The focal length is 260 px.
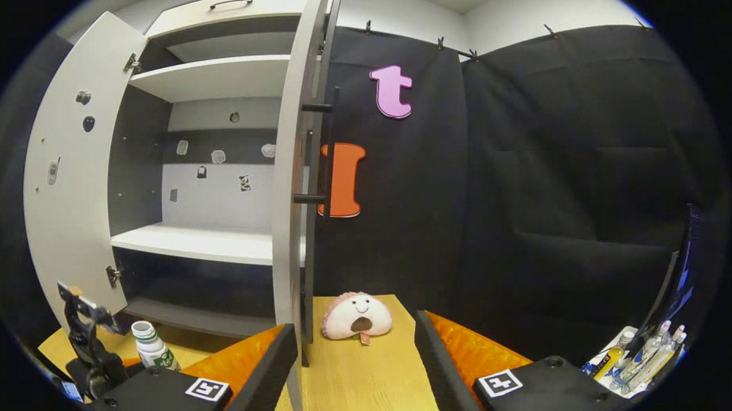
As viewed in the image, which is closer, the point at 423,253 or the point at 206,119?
the point at 206,119

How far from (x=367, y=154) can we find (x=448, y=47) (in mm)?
921

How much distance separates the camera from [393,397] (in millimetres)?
422

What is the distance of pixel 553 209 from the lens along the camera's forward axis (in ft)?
2.491

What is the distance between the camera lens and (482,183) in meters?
1.066

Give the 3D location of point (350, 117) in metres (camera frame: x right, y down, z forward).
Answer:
(-0.062, -0.416, 0.996)

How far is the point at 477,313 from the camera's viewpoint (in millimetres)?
977

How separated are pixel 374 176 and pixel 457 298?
2.510 feet

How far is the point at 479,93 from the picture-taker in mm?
1078

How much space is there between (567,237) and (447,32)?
4.816 ft

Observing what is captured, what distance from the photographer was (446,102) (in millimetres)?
1106

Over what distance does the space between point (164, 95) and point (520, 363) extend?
952 mm

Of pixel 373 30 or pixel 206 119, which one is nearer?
pixel 206 119

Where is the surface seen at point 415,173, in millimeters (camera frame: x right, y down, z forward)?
(214, -156, 1078)

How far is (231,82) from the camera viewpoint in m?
0.546

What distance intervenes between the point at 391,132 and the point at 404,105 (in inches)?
6.75

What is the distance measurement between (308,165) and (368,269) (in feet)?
2.425

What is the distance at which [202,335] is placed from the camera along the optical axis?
0.539m

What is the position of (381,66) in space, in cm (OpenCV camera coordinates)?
(8.1, -74.0, 102.7)

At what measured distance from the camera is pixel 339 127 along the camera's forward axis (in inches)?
38.77

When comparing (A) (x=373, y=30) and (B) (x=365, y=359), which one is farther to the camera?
(A) (x=373, y=30)

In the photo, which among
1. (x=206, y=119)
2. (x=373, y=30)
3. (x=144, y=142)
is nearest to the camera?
(x=144, y=142)

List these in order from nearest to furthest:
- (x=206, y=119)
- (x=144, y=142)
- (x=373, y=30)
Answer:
(x=144, y=142), (x=206, y=119), (x=373, y=30)
